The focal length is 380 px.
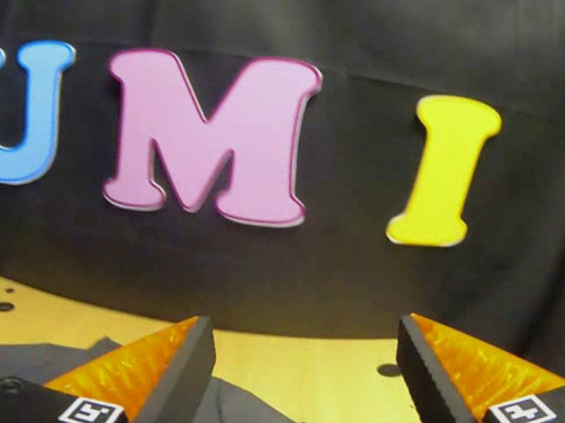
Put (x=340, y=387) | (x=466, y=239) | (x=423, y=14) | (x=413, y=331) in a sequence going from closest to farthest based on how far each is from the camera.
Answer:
(x=413, y=331) < (x=423, y=14) < (x=340, y=387) < (x=466, y=239)

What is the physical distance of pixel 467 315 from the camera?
737 mm

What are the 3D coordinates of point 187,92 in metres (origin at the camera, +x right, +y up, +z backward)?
(-0.156, 0.213, -0.562)

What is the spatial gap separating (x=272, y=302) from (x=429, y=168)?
41.8 centimetres

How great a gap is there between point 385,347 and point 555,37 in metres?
0.813

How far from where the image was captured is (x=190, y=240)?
673mm

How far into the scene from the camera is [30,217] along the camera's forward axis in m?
0.655

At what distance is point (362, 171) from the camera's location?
0.611 metres

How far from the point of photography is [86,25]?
52.4 centimetres

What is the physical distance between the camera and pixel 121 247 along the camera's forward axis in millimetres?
690

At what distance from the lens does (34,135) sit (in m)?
0.576

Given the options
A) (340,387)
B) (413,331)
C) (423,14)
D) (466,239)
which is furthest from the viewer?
(466,239)

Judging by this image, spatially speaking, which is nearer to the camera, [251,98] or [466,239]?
[251,98]

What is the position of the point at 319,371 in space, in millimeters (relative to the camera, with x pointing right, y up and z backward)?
(64, -345, -647)

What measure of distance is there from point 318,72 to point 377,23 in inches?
5.73

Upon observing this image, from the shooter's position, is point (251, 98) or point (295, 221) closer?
point (251, 98)

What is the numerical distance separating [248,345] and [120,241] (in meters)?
0.345

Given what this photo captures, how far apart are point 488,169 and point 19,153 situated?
890 millimetres

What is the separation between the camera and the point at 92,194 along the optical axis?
25.24 inches

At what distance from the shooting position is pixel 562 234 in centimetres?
64.0

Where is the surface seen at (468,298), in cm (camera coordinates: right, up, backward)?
(39.7, -22.9, -72.6)

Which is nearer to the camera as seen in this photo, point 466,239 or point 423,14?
point 423,14

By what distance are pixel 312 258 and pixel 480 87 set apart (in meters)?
0.466
